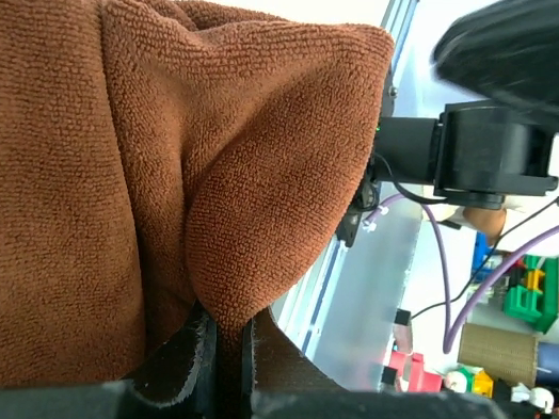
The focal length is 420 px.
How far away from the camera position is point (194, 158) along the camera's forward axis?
11.6 cm

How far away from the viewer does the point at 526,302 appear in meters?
2.44

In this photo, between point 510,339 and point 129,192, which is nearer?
point 129,192

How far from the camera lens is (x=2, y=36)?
0.08 meters

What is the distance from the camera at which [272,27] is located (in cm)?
10.2

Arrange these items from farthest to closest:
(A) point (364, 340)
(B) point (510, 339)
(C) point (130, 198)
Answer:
(B) point (510, 339), (A) point (364, 340), (C) point (130, 198)

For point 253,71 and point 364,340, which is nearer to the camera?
point 253,71

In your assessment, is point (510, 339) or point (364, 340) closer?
point (364, 340)

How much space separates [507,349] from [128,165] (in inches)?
100.94

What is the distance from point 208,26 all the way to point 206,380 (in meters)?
0.10

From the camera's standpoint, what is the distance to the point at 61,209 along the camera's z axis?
97 mm

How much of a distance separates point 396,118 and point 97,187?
34.5 cm

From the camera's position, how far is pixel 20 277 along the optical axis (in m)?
0.09

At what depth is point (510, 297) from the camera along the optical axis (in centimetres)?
248.3

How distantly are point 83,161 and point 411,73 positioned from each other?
1.961 feet

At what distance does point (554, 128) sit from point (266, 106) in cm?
8.3

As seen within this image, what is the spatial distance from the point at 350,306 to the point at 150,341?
14.18 inches

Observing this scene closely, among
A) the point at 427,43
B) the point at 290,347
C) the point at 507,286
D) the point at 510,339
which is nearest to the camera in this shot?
the point at 290,347

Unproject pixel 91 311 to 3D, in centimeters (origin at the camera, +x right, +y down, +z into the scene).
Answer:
(-5.0, 2.7, 10.8)

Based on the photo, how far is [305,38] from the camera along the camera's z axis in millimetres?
103

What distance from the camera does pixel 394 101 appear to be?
0.49 meters

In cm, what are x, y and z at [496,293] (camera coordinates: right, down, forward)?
(134.4, 52.4, 260.0)

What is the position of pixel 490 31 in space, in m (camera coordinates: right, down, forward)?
(0.054, -0.045, 0.109)
